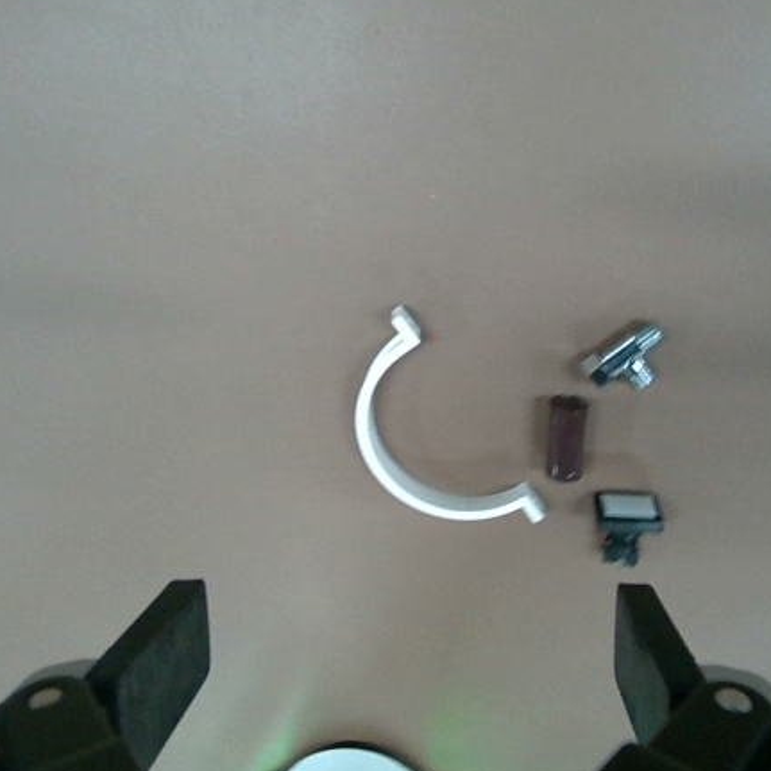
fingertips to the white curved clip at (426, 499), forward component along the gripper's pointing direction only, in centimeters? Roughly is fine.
38

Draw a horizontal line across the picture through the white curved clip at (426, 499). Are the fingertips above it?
No

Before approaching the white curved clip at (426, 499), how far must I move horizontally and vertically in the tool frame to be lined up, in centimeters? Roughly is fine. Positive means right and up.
(-1, -8)

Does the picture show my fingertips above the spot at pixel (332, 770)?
Yes

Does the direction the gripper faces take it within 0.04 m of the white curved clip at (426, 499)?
No

